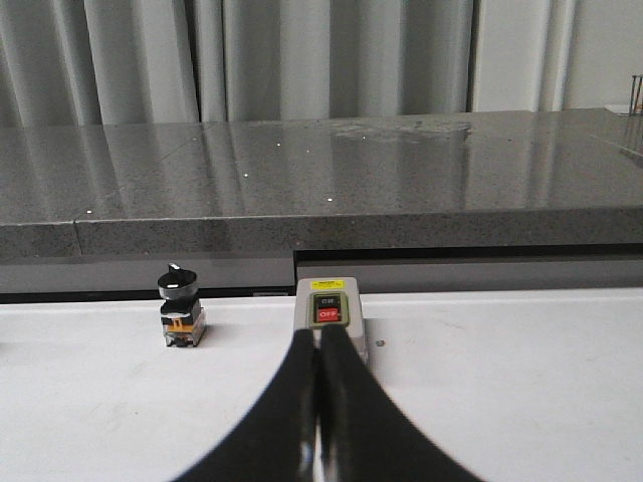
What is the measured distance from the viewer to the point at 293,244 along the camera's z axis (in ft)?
1.689

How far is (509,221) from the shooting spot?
0.496 meters

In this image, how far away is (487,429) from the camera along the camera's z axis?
0.356m

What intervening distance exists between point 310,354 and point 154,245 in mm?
454

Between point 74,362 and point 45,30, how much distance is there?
904 mm

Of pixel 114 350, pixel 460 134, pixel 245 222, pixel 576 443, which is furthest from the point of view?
pixel 460 134

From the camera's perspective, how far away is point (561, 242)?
19.78 inches

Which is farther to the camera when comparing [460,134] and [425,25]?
[425,25]

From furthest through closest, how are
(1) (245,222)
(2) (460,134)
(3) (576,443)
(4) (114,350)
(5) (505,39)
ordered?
(5) (505,39), (2) (460,134), (1) (245,222), (4) (114,350), (3) (576,443)

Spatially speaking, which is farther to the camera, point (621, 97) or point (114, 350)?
point (621, 97)

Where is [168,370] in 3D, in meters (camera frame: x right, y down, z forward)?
(-0.130, 0.122, 0.433)

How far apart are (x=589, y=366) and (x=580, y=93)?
0.827 metres

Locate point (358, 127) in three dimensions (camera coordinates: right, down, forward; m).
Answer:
(0.079, -0.201, 0.973)

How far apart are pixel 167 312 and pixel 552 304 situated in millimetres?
378

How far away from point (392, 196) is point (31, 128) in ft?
2.929

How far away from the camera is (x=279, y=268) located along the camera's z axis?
545 millimetres

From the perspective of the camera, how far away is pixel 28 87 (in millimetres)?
1095

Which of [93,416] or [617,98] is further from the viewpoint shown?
[617,98]

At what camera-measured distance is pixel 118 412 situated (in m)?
0.387

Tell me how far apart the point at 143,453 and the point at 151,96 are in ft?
2.955

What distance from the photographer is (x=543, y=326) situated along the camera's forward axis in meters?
0.471

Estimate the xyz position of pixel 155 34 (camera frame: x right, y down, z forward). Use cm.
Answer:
(-33.6, -40.2, 103.0)

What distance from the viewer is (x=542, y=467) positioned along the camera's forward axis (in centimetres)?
32.3
